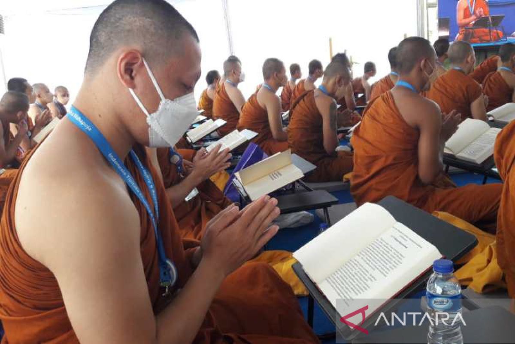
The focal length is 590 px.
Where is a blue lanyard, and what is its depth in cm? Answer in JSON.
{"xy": [133, 185], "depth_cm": 122.7}
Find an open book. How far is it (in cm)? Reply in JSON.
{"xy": [366, 260], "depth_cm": 123.2}
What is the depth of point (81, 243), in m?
1.018
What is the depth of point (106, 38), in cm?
119.4
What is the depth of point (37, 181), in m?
1.049
